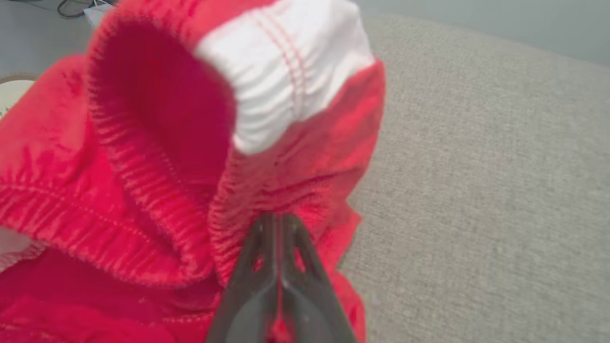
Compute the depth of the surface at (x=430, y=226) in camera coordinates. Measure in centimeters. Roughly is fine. 16 cm
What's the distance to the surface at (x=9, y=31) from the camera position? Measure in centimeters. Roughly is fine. 100 cm
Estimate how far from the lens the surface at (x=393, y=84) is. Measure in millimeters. 238 mm
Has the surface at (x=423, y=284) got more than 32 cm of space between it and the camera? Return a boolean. false
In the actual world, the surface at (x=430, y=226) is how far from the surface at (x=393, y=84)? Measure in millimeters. 113 mm
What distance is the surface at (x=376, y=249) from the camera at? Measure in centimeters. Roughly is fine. 15 cm
